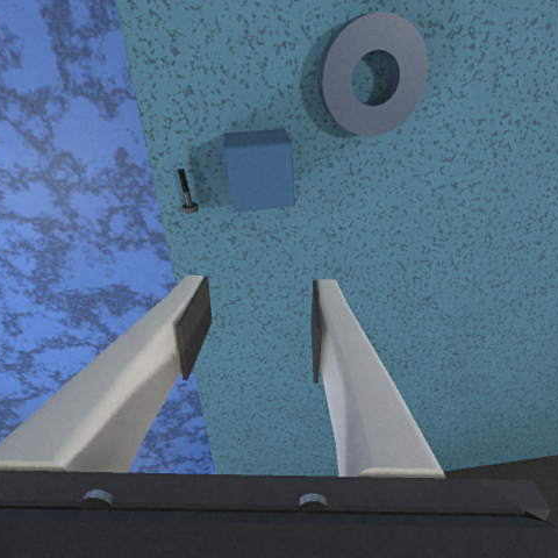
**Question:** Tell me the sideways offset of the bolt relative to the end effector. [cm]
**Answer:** Left by 6.8cm.

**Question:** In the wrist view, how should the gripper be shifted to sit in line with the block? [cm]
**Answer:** Left by 1.0cm and up by 3.5cm.

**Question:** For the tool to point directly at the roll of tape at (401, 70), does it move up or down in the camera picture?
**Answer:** Up.

